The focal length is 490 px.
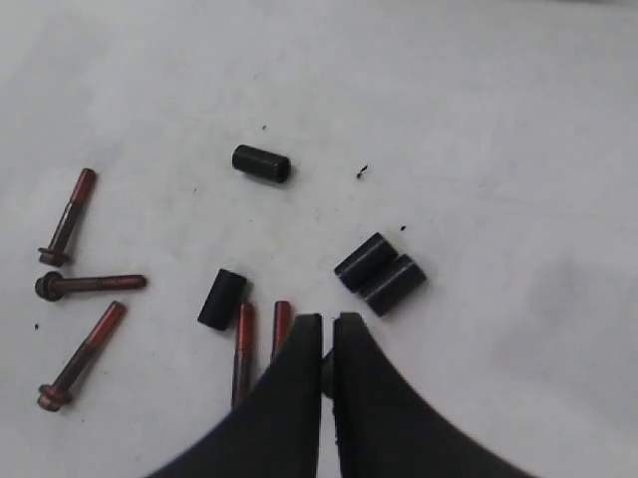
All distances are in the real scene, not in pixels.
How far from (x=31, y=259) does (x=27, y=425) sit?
111 millimetres

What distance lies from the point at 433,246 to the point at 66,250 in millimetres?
250

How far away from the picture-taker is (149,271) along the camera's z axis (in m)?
0.318

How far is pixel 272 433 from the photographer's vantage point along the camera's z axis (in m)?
0.071

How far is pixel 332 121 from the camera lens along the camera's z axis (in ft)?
1.039

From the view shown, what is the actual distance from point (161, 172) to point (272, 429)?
29.6 cm

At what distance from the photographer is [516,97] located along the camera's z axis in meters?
0.287

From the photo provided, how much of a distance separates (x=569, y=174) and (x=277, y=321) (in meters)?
0.178

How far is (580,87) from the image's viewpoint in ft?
0.911

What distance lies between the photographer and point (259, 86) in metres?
0.343

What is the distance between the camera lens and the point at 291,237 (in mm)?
298

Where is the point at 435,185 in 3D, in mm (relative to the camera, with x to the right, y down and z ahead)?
(64, -18, 283)

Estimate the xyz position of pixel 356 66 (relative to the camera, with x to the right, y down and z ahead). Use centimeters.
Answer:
(2.1, -10.0, 32.6)

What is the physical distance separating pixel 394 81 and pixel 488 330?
0.534 feet

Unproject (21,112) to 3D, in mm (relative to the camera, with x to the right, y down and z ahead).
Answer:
(-248, -85, 403)

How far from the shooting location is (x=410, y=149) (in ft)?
0.967

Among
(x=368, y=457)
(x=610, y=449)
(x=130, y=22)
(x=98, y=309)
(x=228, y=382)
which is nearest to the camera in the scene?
(x=368, y=457)

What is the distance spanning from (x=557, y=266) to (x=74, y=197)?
1.020 feet

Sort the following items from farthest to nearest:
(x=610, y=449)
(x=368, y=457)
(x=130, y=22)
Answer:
(x=130, y=22)
(x=610, y=449)
(x=368, y=457)

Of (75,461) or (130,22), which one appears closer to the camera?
(75,461)

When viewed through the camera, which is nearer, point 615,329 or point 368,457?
point 368,457

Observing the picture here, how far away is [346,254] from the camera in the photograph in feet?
0.932

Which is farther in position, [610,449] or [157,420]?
[157,420]
